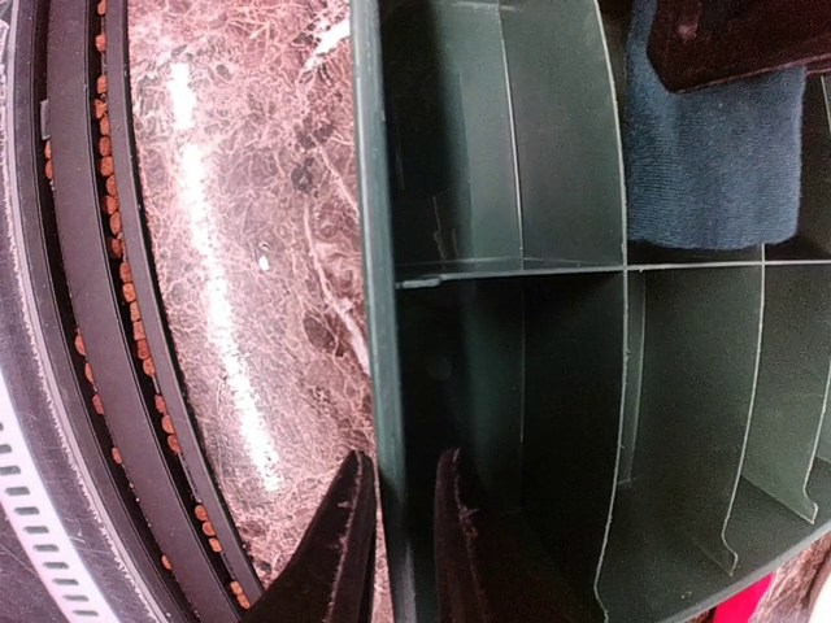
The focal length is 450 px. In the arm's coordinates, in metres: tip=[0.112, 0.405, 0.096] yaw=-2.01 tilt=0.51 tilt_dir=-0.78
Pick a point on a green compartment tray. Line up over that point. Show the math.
Green compartment tray: at (662, 480)
Going straight down, the gripper lands at: (408, 471)
Offset right in the image ~ 0.118 m
Offset up in the image ~ -0.049 m
Image right, in the arm's axes = (cos(yaw), sin(yaw)) = (cos(-2.01), sin(-2.01)) = (-0.425, -0.905)
Image up, in the arm's axes = (-sin(yaw), cos(yaw)) = (0.905, -0.425)
Move = offset right * image right + offset up * image up = 0.118 * (-0.425, -0.905) + (-0.049) * (0.905, -0.425) = (-0.094, -0.086) m
New position = tip + move = (0.112, 0.405) + (-0.094, -0.086) = (0.018, 0.319) m
Length of the move = sqrt((-0.094)**2 + (-0.086)**2) = 0.127 m
Lined up already (within 0.02 m)? 0.127 >= 0.02, so no
